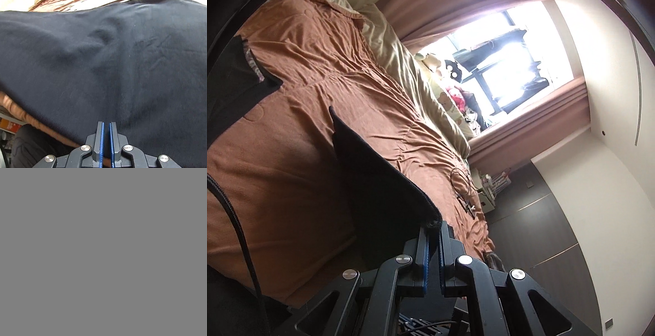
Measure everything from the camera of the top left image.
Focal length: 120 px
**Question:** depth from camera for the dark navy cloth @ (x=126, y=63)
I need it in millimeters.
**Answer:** Approximately 170 millimeters.

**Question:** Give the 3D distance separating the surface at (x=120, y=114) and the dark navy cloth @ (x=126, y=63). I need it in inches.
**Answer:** Approximately 2.9 inches.

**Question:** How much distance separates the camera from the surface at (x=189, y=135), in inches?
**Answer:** Approximately 3.9 inches.

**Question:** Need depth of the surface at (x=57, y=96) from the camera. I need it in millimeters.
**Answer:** Approximately 142 millimeters.

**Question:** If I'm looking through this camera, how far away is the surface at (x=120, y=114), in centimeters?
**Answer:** Approximately 13.5 centimeters.

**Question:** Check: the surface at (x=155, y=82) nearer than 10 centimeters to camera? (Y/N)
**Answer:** N.

